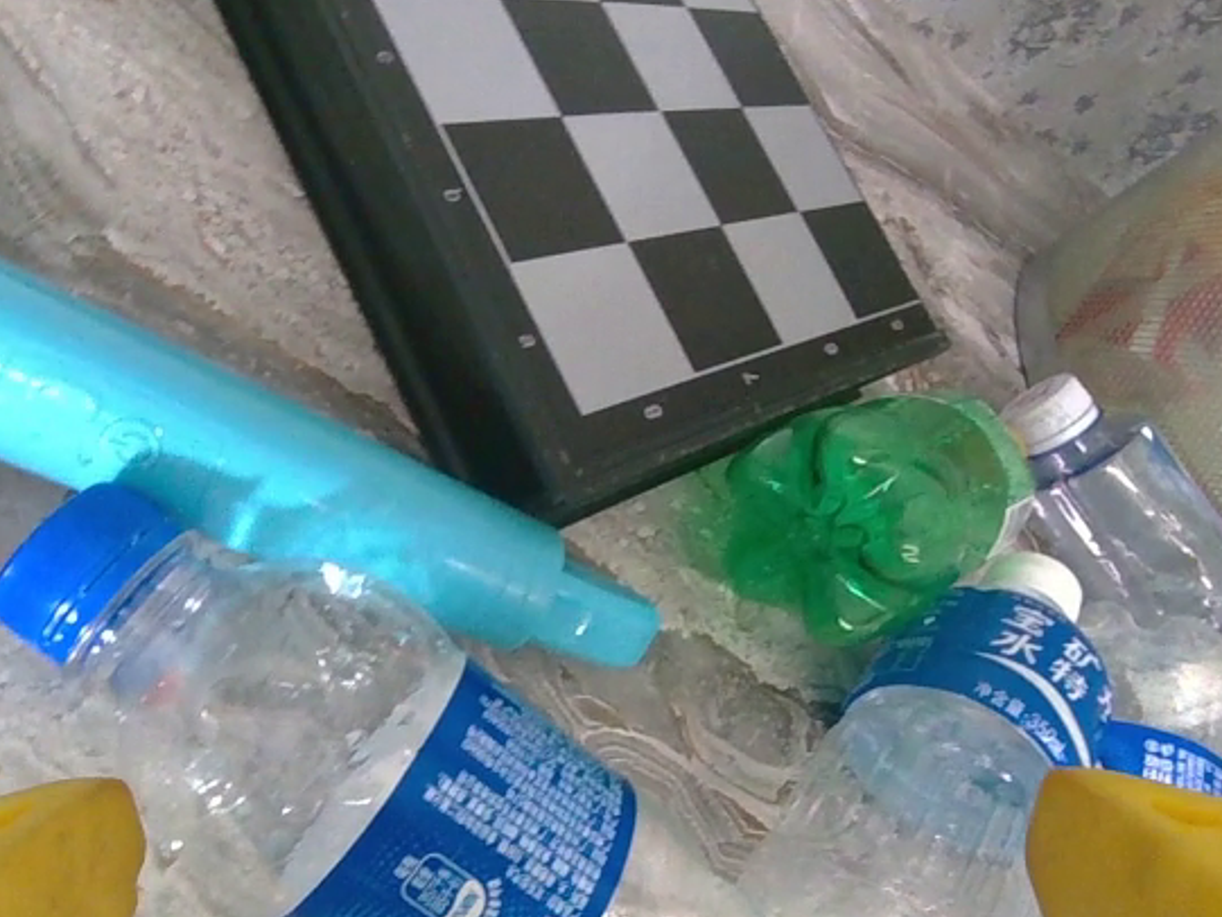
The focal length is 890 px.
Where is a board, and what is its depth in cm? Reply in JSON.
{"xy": [577, 177], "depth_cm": 23.3}
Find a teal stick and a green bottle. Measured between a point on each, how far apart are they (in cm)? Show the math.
Teal stick: pixel (240, 457), depth ~ 16.8 cm
Green bottle: pixel (873, 502), depth ~ 21.3 cm
Offset in the image plane ~ 13.6 cm
Depth offset = 21.3 - 16.8 = 4.5 cm
Total distance = sqrt(offset in the image plane**2 + depth offset**2) = sqrt(13.6**2 + 4.5**2) = 14.3 cm
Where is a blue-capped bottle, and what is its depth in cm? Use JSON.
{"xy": [376, 762], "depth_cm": 14.1}
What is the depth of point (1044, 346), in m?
0.40
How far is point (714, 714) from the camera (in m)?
0.25
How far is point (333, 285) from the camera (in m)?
0.23
